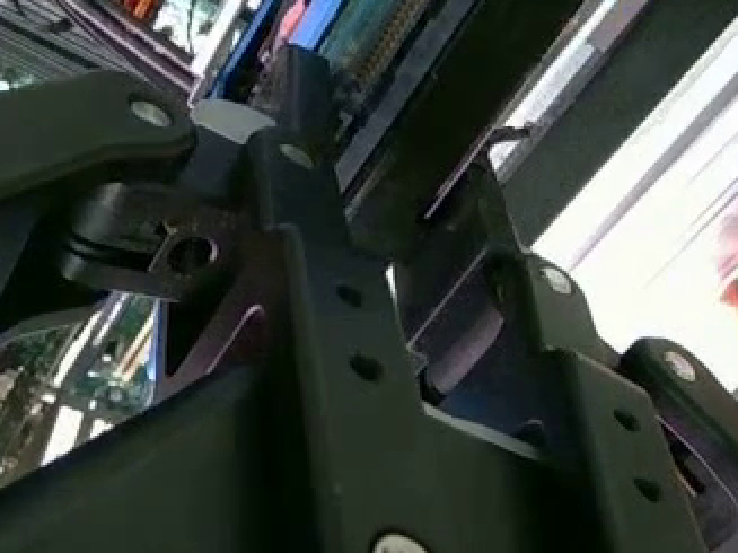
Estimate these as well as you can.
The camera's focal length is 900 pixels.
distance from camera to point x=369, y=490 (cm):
7
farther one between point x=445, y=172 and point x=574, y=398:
point x=445, y=172
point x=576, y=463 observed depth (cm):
9
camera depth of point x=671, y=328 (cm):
51
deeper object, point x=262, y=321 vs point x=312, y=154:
point x=312, y=154
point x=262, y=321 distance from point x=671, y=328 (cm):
46
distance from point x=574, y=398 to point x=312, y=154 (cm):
4
